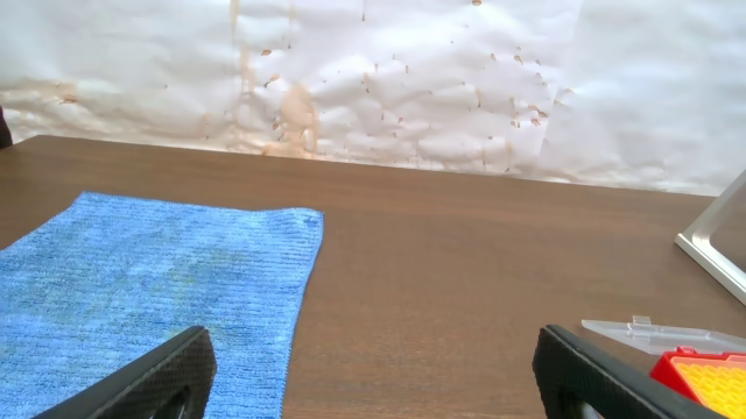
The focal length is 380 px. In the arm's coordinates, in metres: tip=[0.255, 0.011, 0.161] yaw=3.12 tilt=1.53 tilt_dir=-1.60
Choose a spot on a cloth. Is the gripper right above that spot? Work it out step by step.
Cloth: at (138, 268)
Spot straight below the gripper: below the image
Error right in the image: about -0.216 m
Error up in the image: about 0.207 m
Image right, in the arm's axes = (cos(yaw), sin(yaw)) = (cos(3.12), sin(3.12)) = (-1.000, 0.022)
Image up, in the arm's axes = (-sin(yaw), cos(yaw)) = (-0.022, -1.000)
Move = error right * image right + error up * image up = -0.216 * (-1.000, 0.022) + 0.207 * (-0.022, -1.000) = (0.211, -0.212) m
Goal = tip + move = (0.255, 0.011) + (0.211, -0.212) = (0.466, -0.201) m
Distance to move = sqrt(0.211^2 + (-0.212)^2) = 0.299 m
Lined up (within 0.02 m)? 0.299 >= 0.02, so no
